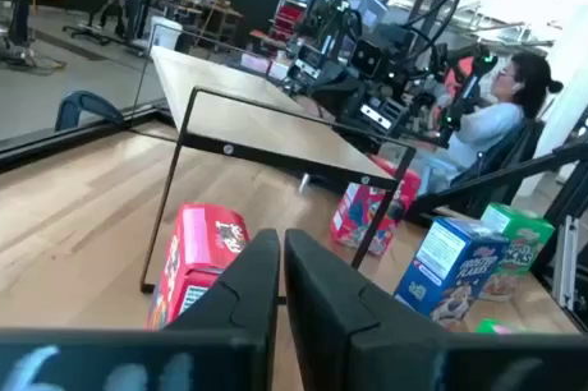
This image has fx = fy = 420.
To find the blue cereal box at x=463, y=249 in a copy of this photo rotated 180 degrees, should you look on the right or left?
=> Left.
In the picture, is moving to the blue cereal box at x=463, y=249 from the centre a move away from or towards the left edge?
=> Away from.
